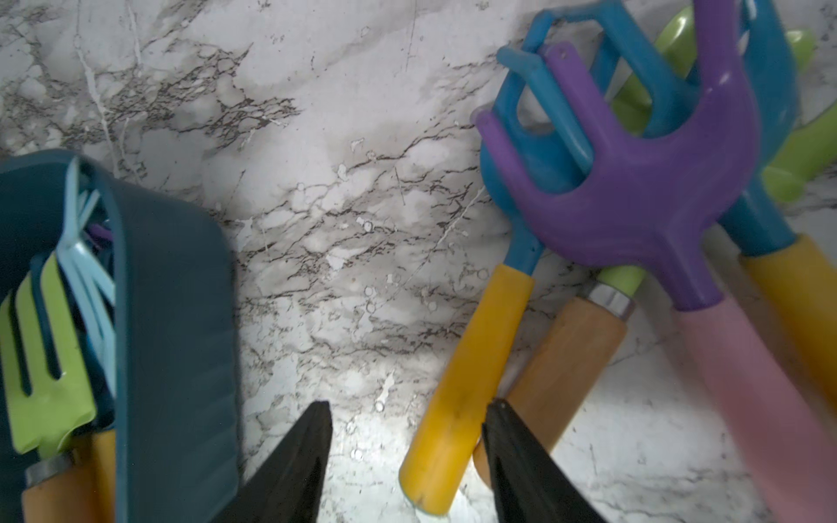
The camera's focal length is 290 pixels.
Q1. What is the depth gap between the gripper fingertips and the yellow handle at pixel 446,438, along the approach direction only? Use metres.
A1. Only counting the approach direction, the yellow handle at pixel 446,438 is forward of the fingertip plane by 0.017 m.

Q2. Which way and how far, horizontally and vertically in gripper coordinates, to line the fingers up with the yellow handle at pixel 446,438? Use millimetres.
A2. Aligning the claw with the yellow handle at pixel 446,438 in the gripper's own frame takes 16 mm to the right and 35 mm down.

